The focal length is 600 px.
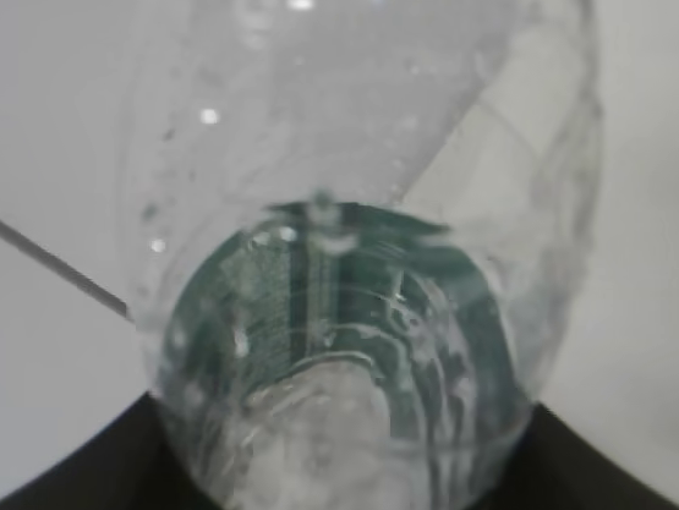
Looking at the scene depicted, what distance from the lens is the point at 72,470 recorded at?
0.078 meters

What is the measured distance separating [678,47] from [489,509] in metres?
0.315

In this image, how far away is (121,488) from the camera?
0.074 metres

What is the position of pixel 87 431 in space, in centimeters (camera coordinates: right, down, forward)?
(-14.8, 10.3, 36.0)

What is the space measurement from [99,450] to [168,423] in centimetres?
1.1

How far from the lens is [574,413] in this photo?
23.2cm

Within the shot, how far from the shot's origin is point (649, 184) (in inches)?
10.92

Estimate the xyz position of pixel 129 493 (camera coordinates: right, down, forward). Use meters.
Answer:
(-0.025, 0.028, 0.073)

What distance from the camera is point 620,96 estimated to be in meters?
0.332

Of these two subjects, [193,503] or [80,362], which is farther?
[80,362]

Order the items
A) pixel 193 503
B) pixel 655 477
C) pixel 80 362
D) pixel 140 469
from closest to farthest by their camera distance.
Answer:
1. pixel 140 469
2. pixel 193 503
3. pixel 655 477
4. pixel 80 362

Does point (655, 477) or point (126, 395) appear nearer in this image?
point (655, 477)

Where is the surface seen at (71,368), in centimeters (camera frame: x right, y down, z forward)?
(-15.4, 6.5, 35.0)

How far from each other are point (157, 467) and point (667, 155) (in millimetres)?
275

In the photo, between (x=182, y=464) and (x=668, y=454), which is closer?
(x=182, y=464)

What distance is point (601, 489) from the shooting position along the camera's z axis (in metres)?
0.077

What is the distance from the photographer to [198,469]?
0.344 ft

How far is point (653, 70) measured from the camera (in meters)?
0.328

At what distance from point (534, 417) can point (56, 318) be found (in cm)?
30.8

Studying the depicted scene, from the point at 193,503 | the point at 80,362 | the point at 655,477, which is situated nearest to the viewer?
the point at 193,503

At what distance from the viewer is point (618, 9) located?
36.6 cm
